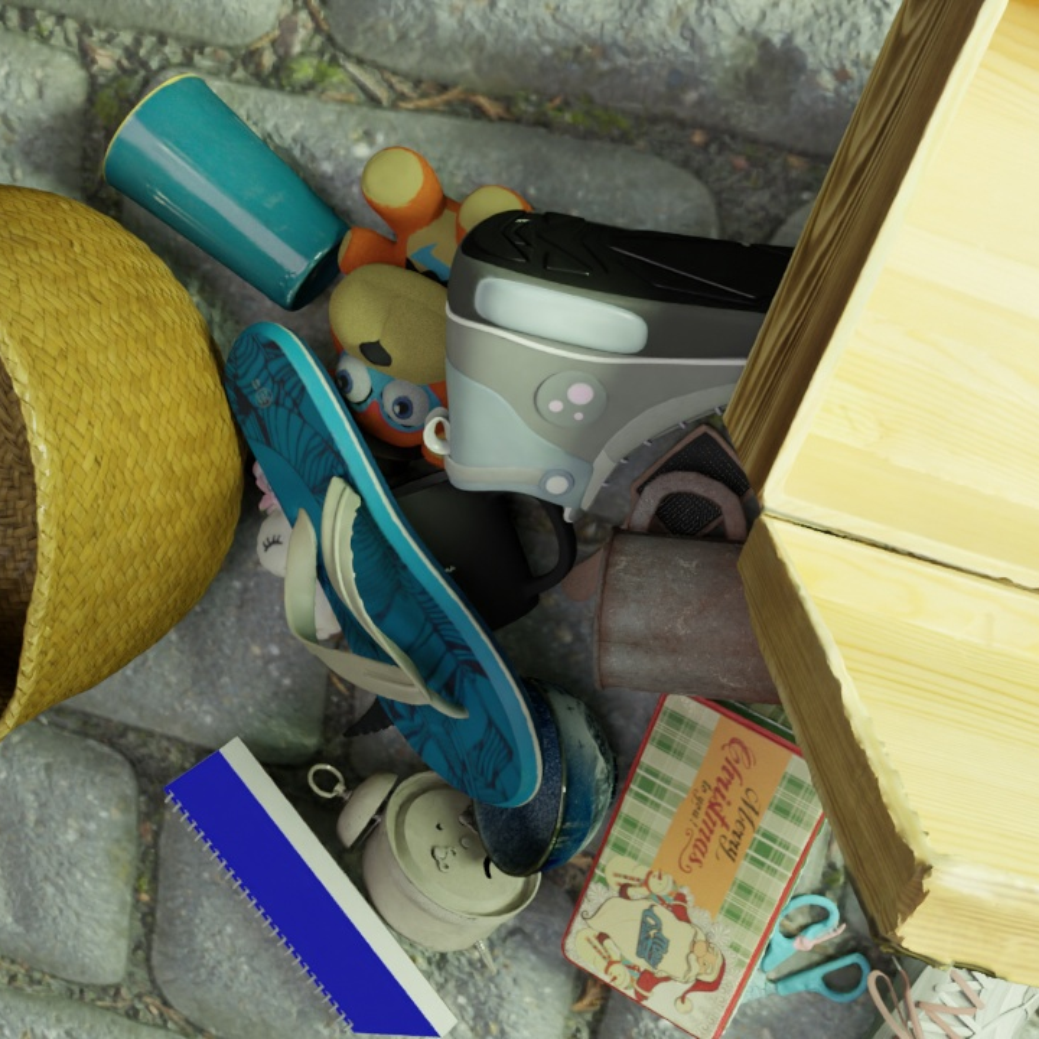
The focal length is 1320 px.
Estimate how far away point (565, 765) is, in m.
0.745
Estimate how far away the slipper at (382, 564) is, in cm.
70.4
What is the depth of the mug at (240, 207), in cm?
73.5
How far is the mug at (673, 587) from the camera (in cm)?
71.5
